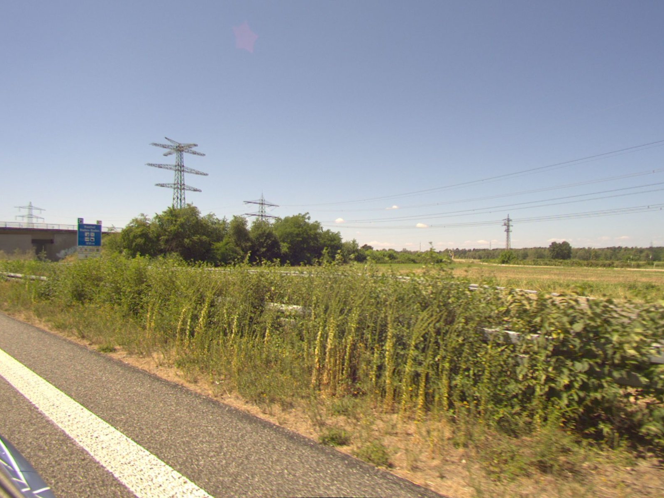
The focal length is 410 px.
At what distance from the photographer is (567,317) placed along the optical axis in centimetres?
327

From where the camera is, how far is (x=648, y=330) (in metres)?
2.94

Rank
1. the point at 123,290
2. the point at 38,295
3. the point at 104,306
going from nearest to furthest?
the point at 123,290, the point at 104,306, the point at 38,295

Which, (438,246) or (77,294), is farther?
(77,294)

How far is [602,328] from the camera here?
3.20m

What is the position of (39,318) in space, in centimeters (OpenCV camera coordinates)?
(-682, 158, 973)

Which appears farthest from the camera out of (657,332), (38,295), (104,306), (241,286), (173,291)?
(38,295)

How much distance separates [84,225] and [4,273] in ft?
199

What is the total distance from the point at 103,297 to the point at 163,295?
2.64 metres

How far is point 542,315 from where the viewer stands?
11.7ft

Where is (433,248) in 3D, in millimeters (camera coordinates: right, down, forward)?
(1109, -2, 4505)

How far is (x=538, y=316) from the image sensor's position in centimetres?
368

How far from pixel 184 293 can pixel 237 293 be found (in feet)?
3.59

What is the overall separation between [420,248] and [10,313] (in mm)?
11312

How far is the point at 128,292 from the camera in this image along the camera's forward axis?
8884 millimetres

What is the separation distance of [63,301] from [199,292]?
6.24 m

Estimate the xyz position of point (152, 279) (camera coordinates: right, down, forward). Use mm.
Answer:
(-3798, 630, 8842)

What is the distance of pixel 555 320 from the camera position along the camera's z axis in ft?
11.6

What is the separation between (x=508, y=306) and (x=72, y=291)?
33.5 feet

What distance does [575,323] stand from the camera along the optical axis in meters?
3.26

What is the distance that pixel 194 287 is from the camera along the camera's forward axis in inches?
272

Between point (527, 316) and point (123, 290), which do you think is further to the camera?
point (123, 290)

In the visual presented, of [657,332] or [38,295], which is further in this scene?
[38,295]
